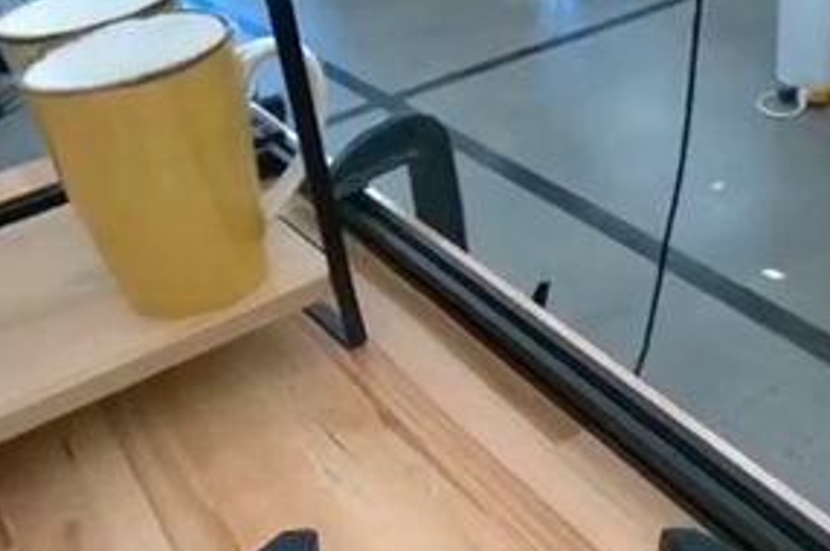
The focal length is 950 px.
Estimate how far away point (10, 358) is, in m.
0.45
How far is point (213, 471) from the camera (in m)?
0.43
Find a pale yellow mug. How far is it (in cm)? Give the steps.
Pixel: (155, 169)
Edges: (128, 21), (248, 292)
Span in pixels = √((248 − 128)² + (292 − 21)²) = 296 px
Real span ≈ 13.3 cm
Distance = focal length × real span ÷ span in pixels = 950 × 13.3 ÷ 296 = 42.7 cm
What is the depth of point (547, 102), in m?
2.72
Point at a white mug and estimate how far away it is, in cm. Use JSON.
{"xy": [85, 13], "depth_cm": 45.3}
